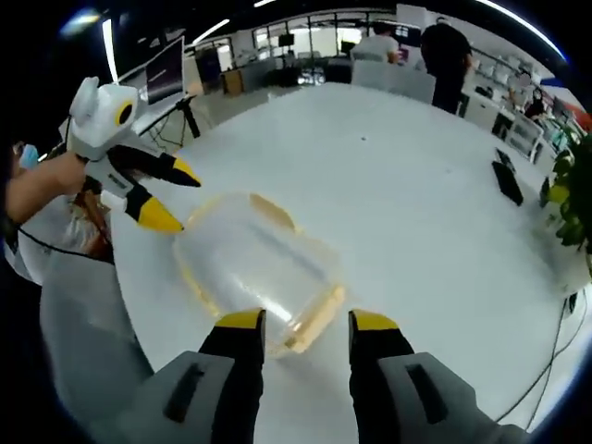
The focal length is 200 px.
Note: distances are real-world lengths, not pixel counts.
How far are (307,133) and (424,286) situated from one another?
1.348 ft

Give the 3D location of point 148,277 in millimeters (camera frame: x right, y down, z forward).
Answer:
(-254, 85, 237)

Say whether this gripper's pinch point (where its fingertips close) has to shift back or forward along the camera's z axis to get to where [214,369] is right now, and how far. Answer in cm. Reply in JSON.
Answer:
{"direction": "back", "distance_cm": 8.0}

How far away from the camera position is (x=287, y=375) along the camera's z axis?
0.511 feet

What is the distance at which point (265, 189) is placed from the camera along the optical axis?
32.6 centimetres

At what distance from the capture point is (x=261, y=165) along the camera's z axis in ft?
1.232

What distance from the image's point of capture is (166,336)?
180 millimetres

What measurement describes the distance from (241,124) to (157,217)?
0.516 meters

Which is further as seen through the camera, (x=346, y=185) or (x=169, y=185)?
(x=169, y=185)

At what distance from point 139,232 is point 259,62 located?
5120mm

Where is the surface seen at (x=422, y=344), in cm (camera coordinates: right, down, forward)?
(12.8, 13.0, 15.5)

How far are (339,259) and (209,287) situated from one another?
169mm

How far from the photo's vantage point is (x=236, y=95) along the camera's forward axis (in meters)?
3.824

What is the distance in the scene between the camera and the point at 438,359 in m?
0.139

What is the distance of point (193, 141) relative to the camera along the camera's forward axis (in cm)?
53.5

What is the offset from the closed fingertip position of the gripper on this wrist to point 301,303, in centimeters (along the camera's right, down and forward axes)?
(-1.5, 3.2, 7.6)

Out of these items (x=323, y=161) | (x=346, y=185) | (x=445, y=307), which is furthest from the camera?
(x=323, y=161)

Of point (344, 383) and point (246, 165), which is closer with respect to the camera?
point (344, 383)

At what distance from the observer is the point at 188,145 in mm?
519

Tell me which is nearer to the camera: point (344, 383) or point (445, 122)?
point (344, 383)

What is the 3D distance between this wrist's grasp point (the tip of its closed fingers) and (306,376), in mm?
100

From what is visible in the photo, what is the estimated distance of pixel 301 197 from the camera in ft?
0.999

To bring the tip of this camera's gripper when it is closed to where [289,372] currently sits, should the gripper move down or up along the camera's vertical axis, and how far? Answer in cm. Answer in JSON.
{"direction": "down", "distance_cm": 9.4}

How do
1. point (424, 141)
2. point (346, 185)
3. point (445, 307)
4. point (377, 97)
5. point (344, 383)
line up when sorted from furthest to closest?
point (377, 97)
point (424, 141)
point (346, 185)
point (445, 307)
point (344, 383)

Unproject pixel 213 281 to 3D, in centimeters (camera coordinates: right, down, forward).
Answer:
(-11.8, 7.4, 22.7)

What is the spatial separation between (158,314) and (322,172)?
35.3cm

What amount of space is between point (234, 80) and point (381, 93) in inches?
181.63
